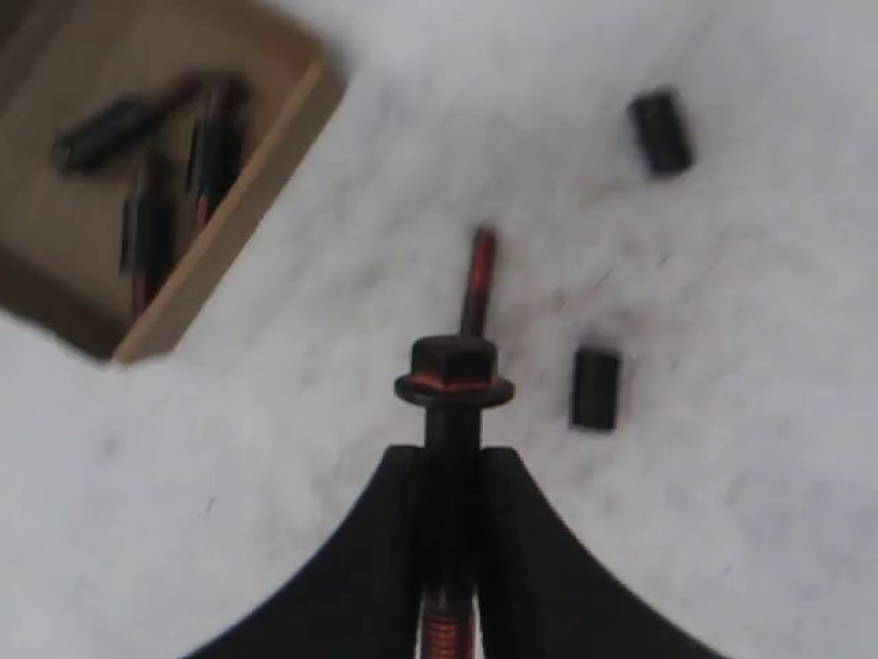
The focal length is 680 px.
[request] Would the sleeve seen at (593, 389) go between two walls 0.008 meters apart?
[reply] no
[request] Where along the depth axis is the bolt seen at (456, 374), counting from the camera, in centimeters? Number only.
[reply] 11.1
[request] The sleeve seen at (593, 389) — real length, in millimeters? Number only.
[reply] 32
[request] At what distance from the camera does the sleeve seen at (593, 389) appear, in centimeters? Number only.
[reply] 26.8
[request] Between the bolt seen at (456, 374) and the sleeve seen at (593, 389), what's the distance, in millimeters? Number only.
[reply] 170
